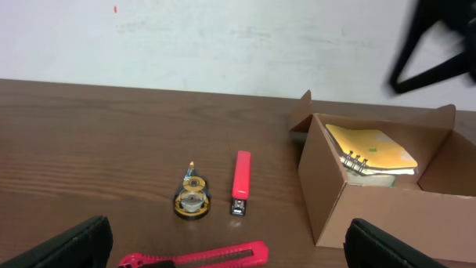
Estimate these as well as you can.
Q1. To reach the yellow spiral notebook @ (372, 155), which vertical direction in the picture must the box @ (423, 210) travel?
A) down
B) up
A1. B) up

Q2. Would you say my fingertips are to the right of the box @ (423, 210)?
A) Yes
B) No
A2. B) No

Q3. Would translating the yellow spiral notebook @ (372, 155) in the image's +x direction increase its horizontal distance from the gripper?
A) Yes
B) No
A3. A) Yes

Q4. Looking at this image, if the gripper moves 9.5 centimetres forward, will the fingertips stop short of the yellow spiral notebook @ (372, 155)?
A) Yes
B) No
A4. A) Yes

